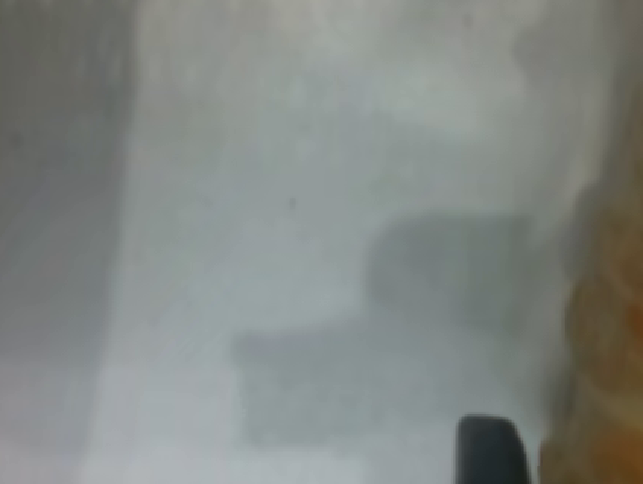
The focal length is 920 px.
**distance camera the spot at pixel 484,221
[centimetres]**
14.8 centimeters

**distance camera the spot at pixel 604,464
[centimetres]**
12.4 centimeters

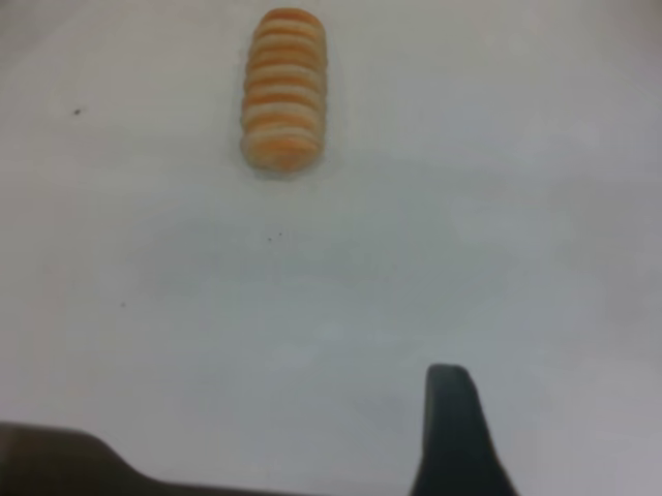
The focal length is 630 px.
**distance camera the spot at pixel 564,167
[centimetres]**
49.9 centimeters

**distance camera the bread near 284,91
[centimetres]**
47.0 centimeters

